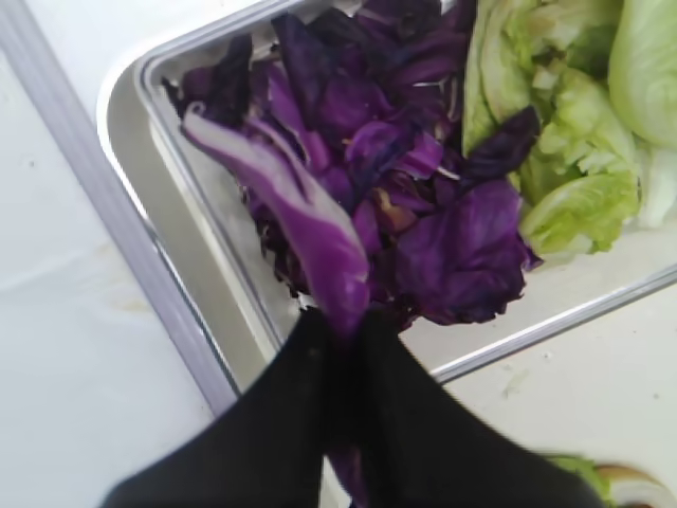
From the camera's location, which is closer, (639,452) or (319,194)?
(319,194)

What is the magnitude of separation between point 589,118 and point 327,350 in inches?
5.28

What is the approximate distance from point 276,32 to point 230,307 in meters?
0.112

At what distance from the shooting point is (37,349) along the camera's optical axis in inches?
8.35

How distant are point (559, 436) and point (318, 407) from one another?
0.203 metres

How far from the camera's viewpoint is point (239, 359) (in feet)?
0.727

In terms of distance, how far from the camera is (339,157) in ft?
0.556

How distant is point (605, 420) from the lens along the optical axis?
0.246 meters

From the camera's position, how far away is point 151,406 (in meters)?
0.223

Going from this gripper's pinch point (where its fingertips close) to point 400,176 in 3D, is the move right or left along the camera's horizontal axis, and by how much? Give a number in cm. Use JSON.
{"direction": "right", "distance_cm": 2.1}

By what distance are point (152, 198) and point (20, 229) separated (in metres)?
0.053

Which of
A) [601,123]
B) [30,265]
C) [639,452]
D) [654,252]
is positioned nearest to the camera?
[601,123]

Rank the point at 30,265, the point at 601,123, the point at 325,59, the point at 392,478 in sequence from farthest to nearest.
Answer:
1. the point at 30,265
2. the point at 601,123
3. the point at 325,59
4. the point at 392,478

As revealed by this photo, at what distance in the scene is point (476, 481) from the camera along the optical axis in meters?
0.056

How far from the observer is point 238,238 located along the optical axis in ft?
0.680

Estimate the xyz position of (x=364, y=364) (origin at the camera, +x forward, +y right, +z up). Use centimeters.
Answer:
(9.8, 0.5, -2.6)

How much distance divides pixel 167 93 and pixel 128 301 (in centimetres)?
9.6

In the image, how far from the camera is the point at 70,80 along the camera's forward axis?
189 mm

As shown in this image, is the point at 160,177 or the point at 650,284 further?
the point at 650,284

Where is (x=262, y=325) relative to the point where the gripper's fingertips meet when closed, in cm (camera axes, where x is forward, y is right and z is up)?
(9.7, -3.3, -1.2)

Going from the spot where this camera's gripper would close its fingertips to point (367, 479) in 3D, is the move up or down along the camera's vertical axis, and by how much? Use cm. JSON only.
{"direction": "down", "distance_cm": 2.1}

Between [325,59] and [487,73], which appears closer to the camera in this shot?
[325,59]

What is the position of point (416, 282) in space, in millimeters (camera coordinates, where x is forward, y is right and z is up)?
(191, 28, -19)

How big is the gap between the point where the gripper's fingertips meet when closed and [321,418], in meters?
0.030

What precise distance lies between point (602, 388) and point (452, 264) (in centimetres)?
11.4

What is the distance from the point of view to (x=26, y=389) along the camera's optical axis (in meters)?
0.216

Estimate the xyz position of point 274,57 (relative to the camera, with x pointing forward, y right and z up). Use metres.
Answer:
(0.167, -0.021, 0.055)
